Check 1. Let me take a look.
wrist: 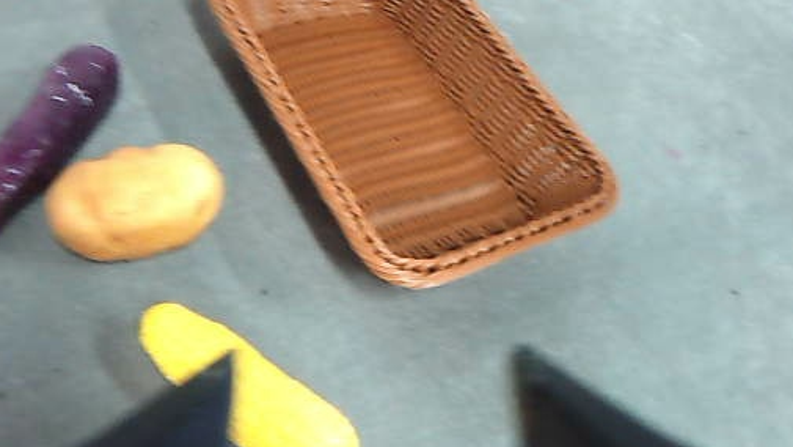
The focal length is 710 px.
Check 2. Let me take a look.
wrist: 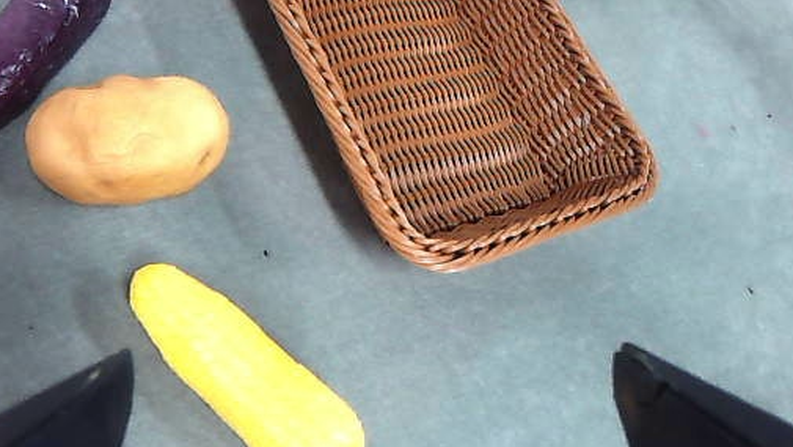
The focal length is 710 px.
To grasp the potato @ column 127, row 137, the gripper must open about 61 mm.
